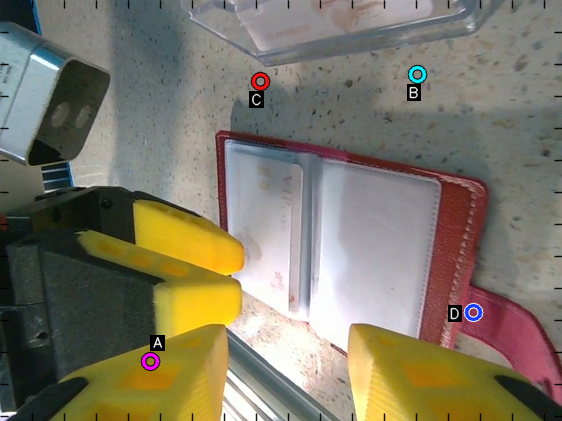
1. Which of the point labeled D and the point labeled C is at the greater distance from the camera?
the point labeled C
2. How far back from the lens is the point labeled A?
7.0 centimeters
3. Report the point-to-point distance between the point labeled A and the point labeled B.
12.4 centimeters
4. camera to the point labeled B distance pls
12.4 centimeters
